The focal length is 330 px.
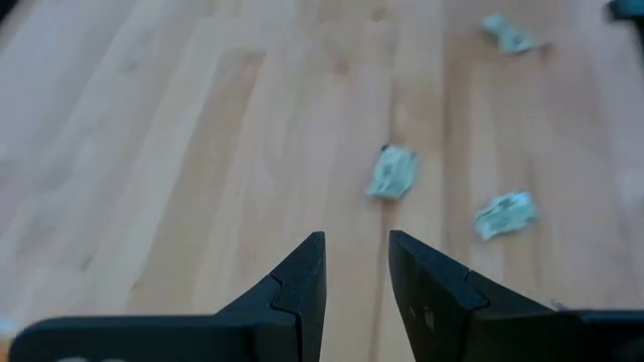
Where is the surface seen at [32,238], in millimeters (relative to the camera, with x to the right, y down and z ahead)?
(-255, 48, 281)

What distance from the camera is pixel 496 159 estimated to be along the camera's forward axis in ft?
0.927

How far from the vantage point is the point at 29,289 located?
26.3 centimetres

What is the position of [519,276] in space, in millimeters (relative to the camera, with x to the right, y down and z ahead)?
(146, 69, 241)

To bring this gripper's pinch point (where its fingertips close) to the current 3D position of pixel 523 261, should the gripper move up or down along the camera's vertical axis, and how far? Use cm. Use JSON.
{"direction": "down", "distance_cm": 4.0}

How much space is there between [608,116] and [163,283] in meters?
0.413

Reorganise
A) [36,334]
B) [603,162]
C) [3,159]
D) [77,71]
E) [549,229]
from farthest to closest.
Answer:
[77,71] > [3,159] > [603,162] > [549,229] > [36,334]

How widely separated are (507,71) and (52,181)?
0.453 meters

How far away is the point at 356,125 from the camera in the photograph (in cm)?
30.7

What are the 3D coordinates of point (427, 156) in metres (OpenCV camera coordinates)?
(0.091, -0.025, 0.288)

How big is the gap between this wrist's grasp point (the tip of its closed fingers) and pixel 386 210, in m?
0.165

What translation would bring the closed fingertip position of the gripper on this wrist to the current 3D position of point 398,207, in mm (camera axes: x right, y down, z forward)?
(51, 0, 161)

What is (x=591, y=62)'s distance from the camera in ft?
1.051

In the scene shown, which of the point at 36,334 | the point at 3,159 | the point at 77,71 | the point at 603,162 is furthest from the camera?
the point at 77,71

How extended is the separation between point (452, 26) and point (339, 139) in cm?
18.7

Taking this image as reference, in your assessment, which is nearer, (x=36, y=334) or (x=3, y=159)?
(x=36, y=334)

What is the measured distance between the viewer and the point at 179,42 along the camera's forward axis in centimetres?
37.1

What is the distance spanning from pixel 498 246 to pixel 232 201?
0.220 meters

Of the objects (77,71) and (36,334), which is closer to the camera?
(36,334)

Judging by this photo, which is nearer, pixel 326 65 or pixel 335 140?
pixel 335 140

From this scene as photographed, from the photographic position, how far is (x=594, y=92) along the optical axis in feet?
1.001

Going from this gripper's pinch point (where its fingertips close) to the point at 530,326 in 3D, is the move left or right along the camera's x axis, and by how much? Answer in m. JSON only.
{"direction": "right", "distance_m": 0.017}

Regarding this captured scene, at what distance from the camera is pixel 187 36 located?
0.374 m

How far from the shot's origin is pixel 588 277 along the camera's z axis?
0.780 feet

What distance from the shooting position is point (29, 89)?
13.99 inches

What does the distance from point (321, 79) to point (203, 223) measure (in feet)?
0.594

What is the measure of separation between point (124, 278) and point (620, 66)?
493 millimetres
